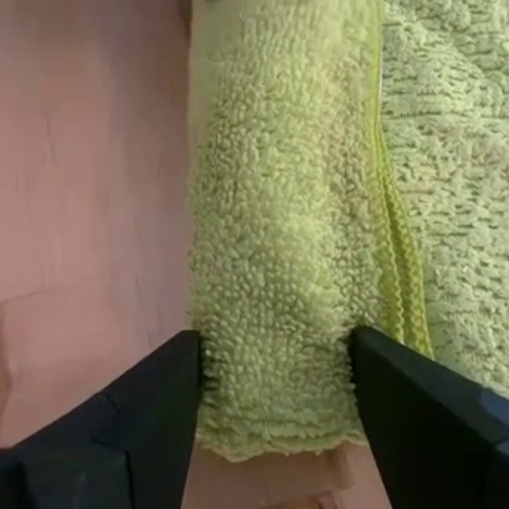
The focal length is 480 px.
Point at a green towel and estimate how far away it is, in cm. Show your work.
Position in the image: (305, 261)
Edge pixels: (195, 231), (404, 217)
Apparent size = √((404 − 195)² + (231 − 217)²) = 209 px
Physical size ≈ 5.1 cm
Distance from the camera = focal length × physical size / apparent size = 480 × 5.1 / 209 = 11.7 cm
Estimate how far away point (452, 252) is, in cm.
11.5
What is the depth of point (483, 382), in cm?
10.4
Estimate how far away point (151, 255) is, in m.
0.12
